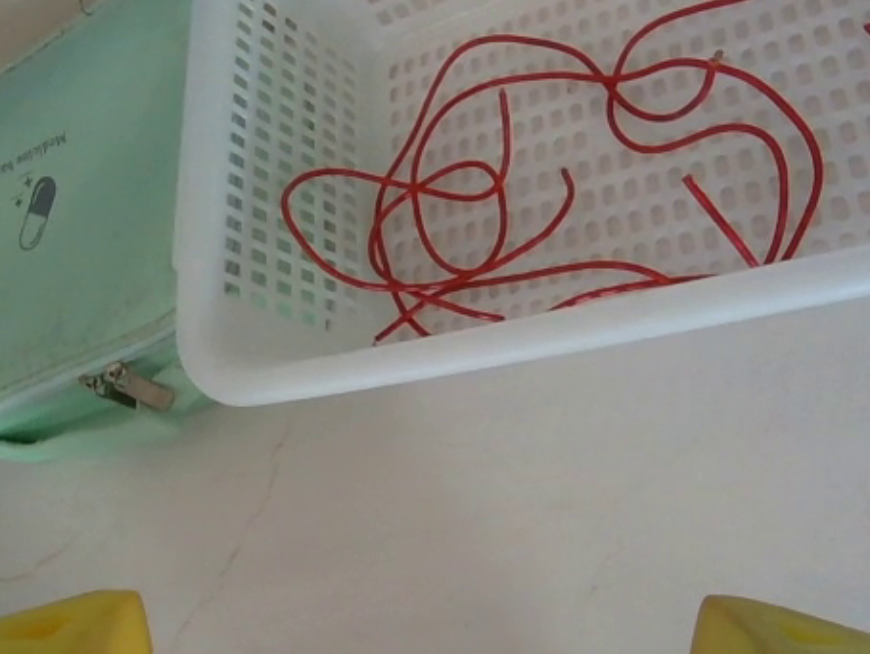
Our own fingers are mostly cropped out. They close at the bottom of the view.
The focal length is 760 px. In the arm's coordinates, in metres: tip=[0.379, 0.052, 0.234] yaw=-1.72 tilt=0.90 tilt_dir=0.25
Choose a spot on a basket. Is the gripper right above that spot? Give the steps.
Basket: pixel (334, 4)
Going straight down, the gripper lands at: (672, 628)
Offset right in the picture ≈ -0.129 m
Offset up in the picture ≈ 0.302 m
Picture right, in the arm's axes = (cos(yaw), sin(yaw)) = (cos(-1.72), sin(-1.72)) = (-0.149, -0.989)
Picture up, in the arm's axes = (-sin(yaw), cos(yaw)) = (0.989, -0.149)
Move = offset right × picture right + offset up × picture up = -0.129 × (-0.149, -0.989) + 0.302 × (0.989, -0.149) = (0.318, 0.083) m
Goal = tip + move = (0.379, 0.052) + (0.318, 0.083) = (0.697, 0.135) m
Distance to move = √(0.318² + 0.083²) = 0.329 m
Lined up (within 0.02 m)? 0.329 ≥ 0.02, so no
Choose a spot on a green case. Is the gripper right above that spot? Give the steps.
Green case: pixel (33, 188)
Going straight down, the gripper lands at: (672, 628)
Offset right in the picture ≈ -0.288 m
Offset up in the picture ≈ 0.216 m
Picture right, in the arm's axes = (cos(yaw), sin(yaw)) = (cos(-1.72), sin(-1.72)) = (-0.149, -0.989)
Picture up, in the arm's axes = (-sin(yaw), cos(yaw)) = (0.989, -0.149)
Move = offset right × picture right + offset up × picture up = -0.288 × (-0.149, -0.989) + 0.216 × (0.989, -0.149) = (0.257, 0.253) m
Goal = tip + move = (0.379, 0.052) + (0.257, 0.253) = (0.636, 0.305) m
Distance to move = √(0.257² + 0.253²) = 0.361 m
Lined up (within 0.02 m)? 0.361 ≥ 0.02, so no
